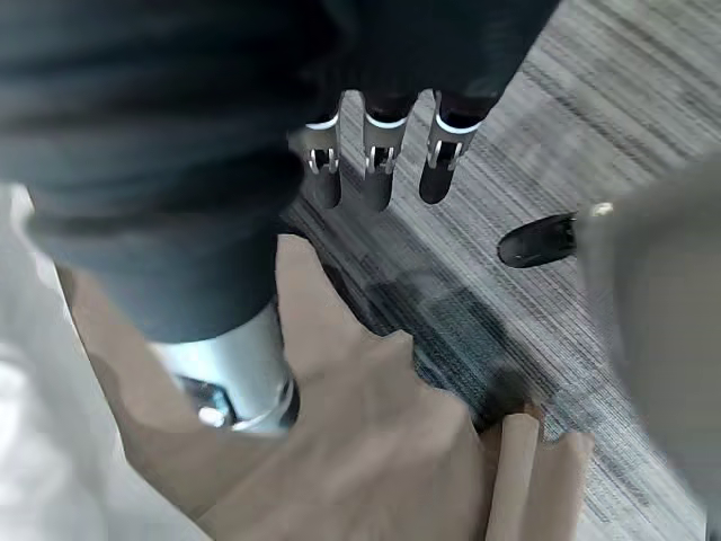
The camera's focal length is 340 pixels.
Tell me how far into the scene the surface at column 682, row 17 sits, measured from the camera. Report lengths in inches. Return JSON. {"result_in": 23.7}
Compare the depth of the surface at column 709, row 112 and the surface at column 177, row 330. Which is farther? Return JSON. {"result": "surface at column 709, row 112"}
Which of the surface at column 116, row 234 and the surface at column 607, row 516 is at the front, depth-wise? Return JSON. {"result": "surface at column 116, row 234"}
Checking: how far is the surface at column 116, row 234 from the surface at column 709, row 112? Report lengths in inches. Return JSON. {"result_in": 34.7}
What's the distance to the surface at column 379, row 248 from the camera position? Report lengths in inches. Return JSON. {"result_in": 27.6}
